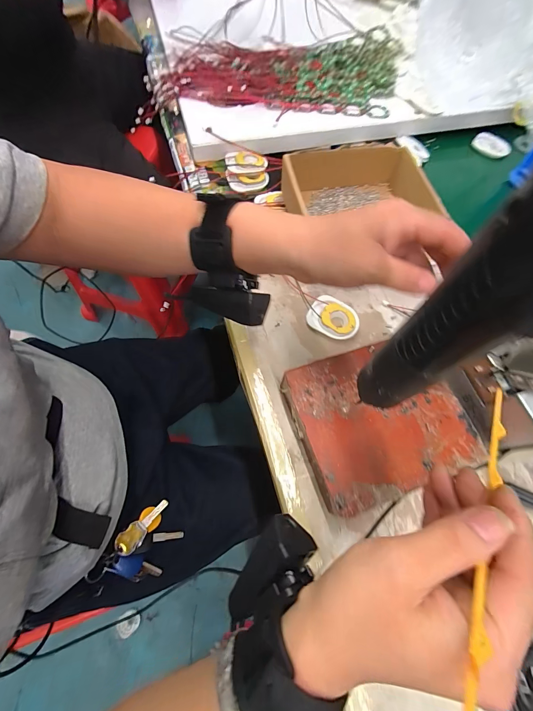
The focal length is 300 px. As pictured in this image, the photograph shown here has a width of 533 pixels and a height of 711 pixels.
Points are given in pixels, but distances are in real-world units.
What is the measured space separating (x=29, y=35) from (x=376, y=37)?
1.998ft

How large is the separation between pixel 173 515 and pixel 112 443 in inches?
5.39

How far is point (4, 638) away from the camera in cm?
18.8

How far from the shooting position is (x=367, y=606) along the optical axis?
4.94 inches

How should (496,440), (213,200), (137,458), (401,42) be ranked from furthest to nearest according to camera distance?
(401,42), (137,458), (213,200), (496,440)

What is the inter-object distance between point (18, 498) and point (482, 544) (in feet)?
0.892

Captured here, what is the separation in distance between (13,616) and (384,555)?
24.0 centimetres

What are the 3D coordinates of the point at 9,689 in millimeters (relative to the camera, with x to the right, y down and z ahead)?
(-351, 455, 408)

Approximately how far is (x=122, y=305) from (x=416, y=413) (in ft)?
3.171

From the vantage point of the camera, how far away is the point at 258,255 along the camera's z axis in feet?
0.710

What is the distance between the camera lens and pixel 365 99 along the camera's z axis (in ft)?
1.535

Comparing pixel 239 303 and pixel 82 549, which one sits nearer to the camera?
pixel 239 303

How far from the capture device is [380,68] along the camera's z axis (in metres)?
0.487

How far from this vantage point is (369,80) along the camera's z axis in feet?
1.554

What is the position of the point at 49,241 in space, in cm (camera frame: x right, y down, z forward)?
(-17.4, -9.1, 24.0)

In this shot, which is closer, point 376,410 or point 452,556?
point 452,556

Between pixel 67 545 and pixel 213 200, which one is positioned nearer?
pixel 213 200

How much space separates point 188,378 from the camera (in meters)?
0.549

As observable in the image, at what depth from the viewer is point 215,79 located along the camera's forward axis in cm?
45.9

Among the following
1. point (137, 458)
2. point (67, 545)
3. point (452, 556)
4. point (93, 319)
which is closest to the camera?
point (452, 556)

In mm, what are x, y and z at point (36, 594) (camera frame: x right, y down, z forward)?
(-227, 236, 295)

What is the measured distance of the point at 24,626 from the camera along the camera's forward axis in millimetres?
326

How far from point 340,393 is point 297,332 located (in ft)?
0.321
